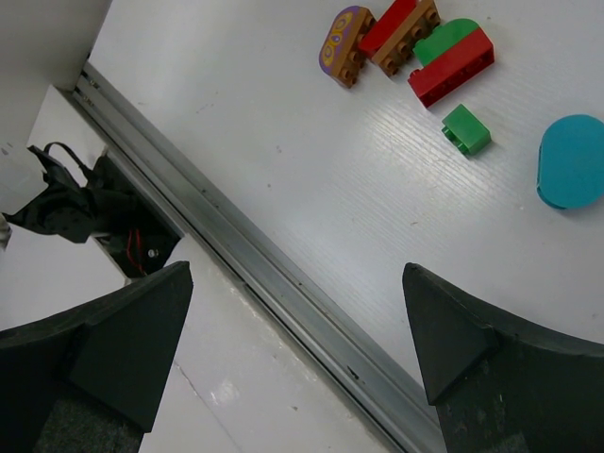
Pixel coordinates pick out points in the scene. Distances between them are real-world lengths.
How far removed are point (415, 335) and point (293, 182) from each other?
0.913 ft

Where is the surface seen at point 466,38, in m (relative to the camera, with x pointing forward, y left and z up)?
(0.281, -0.120, 0.142)

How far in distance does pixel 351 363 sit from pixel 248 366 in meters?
0.119

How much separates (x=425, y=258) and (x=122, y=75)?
495 millimetres

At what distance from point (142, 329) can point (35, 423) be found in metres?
0.039

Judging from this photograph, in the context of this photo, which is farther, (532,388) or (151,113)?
(151,113)

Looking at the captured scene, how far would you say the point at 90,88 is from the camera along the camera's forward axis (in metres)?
0.596

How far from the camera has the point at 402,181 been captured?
335 mm

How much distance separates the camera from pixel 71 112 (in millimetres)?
580

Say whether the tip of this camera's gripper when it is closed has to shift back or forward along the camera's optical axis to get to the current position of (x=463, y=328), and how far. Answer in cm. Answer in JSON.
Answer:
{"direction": "back", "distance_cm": 6.0}

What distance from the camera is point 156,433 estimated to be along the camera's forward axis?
1.607 feet

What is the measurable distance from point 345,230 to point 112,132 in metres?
0.410

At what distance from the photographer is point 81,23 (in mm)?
579

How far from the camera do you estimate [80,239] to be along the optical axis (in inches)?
16.98

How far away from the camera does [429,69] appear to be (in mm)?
294

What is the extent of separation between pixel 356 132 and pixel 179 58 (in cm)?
27.6

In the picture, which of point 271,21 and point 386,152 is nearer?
point 386,152

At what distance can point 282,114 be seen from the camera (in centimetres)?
39.8

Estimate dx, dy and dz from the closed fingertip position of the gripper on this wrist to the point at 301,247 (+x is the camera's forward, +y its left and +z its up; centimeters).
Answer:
(23.5, 0.3, -0.6)

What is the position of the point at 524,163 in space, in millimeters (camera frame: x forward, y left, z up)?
(289, -168, 47)

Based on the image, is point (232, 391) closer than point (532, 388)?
No

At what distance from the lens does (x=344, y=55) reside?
0.329 meters

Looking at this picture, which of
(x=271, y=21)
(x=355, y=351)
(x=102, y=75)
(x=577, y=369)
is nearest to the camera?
(x=577, y=369)

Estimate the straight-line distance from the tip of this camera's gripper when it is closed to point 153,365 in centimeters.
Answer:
6.1

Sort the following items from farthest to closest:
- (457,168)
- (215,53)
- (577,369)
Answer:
(215,53) > (457,168) > (577,369)

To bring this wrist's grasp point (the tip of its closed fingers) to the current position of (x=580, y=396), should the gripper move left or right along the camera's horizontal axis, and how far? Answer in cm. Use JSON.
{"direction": "right", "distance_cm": 4.4}

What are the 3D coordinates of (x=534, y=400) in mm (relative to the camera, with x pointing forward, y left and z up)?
(61, -37, -29)
